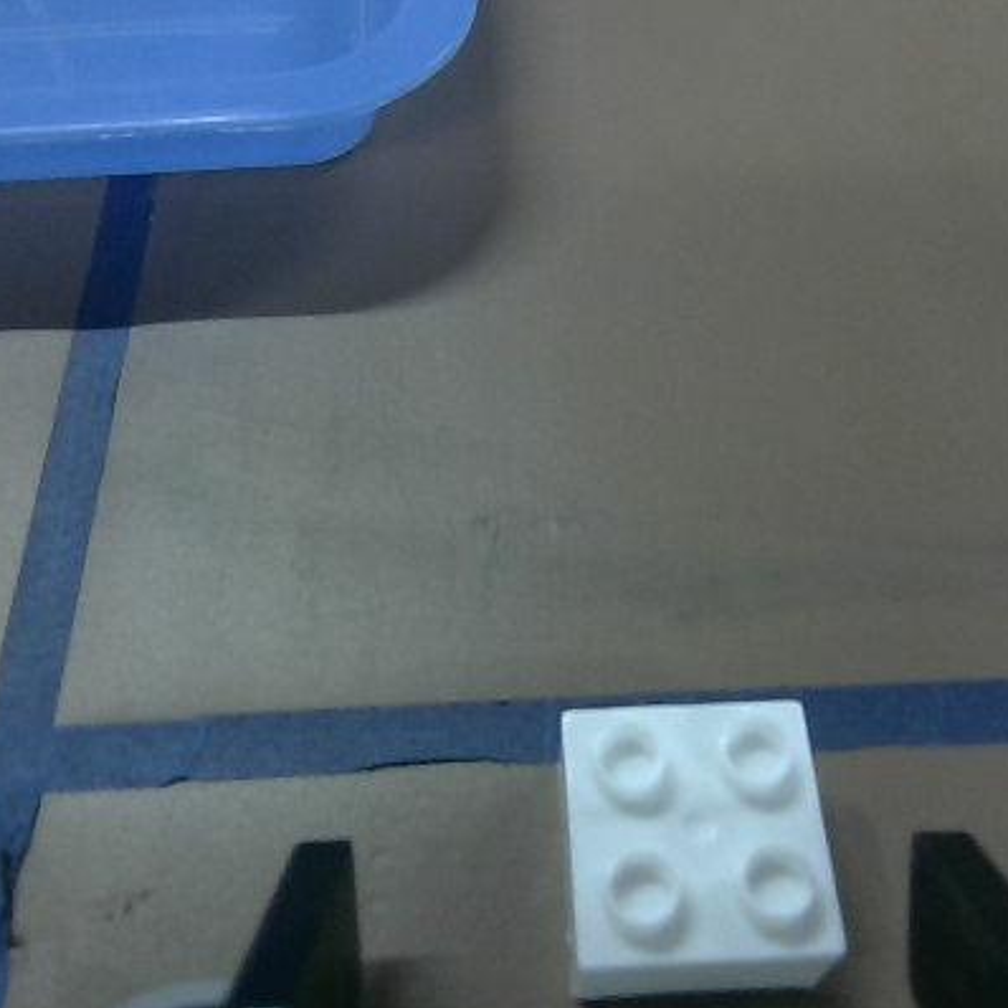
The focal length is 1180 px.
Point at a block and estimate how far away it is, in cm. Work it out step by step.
Pixel: (702, 875)
Edges: (696, 706), (710, 992)
Size in the image = √((710 - 696)² + (992 - 706)²) = 286 px
Real size ≈ 3.5 cm
Distance from the camera = focal length · real size / size in the image = 1180 · 3.5 / 286 = 14.4 cm
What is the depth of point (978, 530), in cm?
19.6
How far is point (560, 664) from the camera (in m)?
0.181
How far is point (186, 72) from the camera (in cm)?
25.6
